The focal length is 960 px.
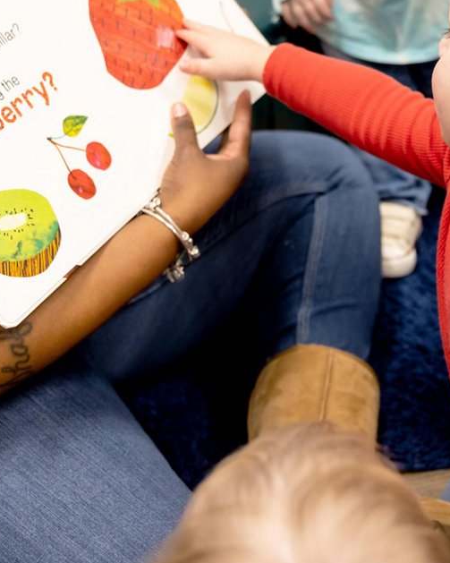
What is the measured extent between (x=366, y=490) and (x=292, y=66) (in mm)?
584

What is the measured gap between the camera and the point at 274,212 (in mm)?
1205

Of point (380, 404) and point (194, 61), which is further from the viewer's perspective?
point (380, 404)

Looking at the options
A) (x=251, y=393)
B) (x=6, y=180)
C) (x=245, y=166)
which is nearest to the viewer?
(x=6, y=180)

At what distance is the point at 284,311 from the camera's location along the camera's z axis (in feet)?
4.04

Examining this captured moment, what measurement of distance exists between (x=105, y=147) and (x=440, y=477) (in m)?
0.62

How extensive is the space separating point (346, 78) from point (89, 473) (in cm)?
48

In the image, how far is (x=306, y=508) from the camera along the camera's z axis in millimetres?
538

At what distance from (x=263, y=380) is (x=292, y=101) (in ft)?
1.18

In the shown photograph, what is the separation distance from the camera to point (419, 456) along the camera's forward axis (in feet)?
4.13

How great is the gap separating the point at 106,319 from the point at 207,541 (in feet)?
1.53

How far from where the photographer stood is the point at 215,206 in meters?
1.03

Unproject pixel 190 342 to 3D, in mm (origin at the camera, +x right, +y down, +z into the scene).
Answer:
(-43, 75, 1222)

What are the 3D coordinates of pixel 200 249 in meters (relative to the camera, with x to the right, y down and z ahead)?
(-0.03, -0.04, 1.16)

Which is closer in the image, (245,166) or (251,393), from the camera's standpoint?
(245,166)

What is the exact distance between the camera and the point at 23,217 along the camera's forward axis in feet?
2.95

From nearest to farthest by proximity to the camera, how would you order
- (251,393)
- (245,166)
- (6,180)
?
(6,180), (245,166), (251,393)

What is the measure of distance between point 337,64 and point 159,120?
0.20 m

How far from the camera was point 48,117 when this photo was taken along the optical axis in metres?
0.93

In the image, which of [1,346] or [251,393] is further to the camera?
[251,393]

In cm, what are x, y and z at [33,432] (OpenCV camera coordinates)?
(-19, 15, 97)

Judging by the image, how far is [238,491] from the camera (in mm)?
567

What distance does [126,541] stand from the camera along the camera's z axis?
3.01 ft
